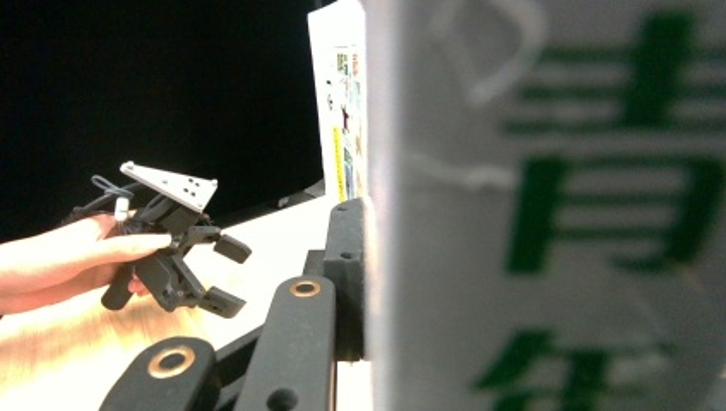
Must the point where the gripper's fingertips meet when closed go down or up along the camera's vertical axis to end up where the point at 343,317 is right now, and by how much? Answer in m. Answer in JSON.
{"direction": "down", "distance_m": 0.020}

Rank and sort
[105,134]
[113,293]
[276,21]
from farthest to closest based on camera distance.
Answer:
[276,21]
[105,134]
[113,293]

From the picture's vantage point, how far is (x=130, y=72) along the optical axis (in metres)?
1.139

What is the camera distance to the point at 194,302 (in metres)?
0.333

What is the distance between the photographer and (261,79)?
4.606 feet

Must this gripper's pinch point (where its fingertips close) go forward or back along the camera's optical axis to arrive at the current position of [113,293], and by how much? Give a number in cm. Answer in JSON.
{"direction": "forward", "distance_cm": 25.3}

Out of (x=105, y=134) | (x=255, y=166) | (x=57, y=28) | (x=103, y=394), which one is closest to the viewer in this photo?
(x=103, y=394)

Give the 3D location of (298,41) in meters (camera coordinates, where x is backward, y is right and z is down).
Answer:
(-1.428, -0.243, -0.629)

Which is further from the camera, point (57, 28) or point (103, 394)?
point (57, 28)

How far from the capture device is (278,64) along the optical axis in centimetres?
141.7

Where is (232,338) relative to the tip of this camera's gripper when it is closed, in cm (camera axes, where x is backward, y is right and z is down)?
(-25.4, -13.7, 12.5)

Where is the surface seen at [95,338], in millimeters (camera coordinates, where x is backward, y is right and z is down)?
(-368, -266, 133)

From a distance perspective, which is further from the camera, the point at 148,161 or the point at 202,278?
the point at 148,161

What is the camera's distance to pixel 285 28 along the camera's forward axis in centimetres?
137.3

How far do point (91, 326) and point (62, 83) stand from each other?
39.23 inches

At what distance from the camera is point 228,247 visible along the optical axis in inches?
16.77

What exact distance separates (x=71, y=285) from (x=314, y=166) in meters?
1.420

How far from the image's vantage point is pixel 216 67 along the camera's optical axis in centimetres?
128.6

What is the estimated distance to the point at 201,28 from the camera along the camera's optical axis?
3.953 feet

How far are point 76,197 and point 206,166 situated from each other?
16.58 inches

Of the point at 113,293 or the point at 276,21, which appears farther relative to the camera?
the point at 276,21

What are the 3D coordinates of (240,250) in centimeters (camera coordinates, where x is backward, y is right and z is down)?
(-43.2, -14.1, 5.3)

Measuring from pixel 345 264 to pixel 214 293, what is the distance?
29.8 centimetres

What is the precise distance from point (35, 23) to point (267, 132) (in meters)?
0.746

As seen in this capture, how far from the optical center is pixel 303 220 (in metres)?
0.580

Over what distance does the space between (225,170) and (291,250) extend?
1096mm

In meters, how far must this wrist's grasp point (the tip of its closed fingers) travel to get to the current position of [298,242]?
0.425
